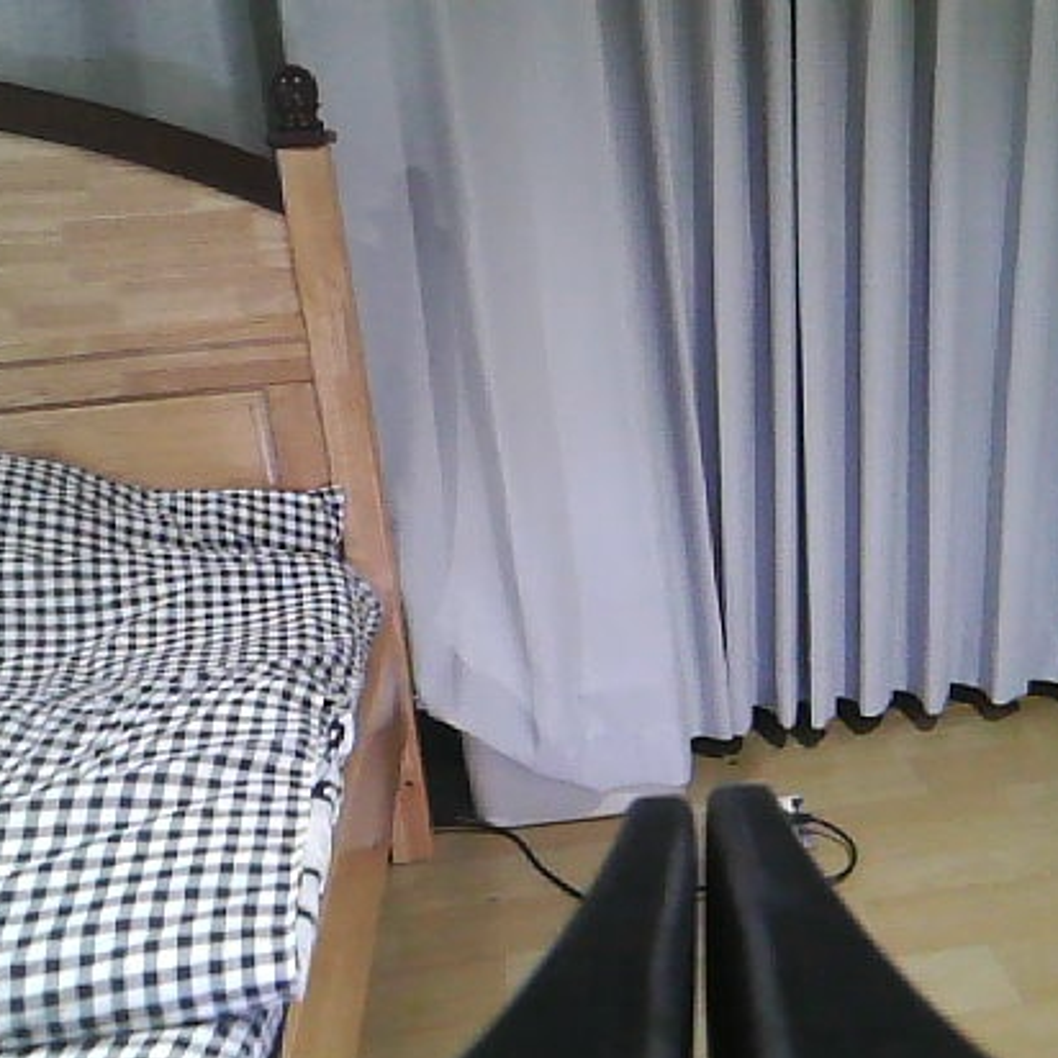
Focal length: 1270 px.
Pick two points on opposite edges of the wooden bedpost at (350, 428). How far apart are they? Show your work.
True size ≈ 111.2 cm
Edges: (289, 67), (423, 857)
Size in pixels = √((423 - 289)² + (857 - 67)²) = 801 px
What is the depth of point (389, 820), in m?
1.56
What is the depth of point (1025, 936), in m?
1.68
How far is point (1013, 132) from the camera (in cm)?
197.3
